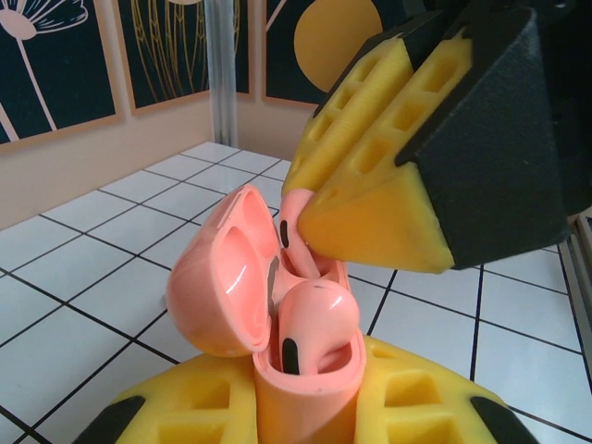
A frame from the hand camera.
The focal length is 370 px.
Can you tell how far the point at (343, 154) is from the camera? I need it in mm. 117 millimeters
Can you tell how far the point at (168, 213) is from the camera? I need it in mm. 562 millimeters
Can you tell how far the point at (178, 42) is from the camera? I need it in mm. 690 millimeters
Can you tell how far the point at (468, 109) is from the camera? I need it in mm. 74 millimeters
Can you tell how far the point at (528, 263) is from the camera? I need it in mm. 496 millimeters
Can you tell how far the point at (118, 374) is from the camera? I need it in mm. 320 millimeters
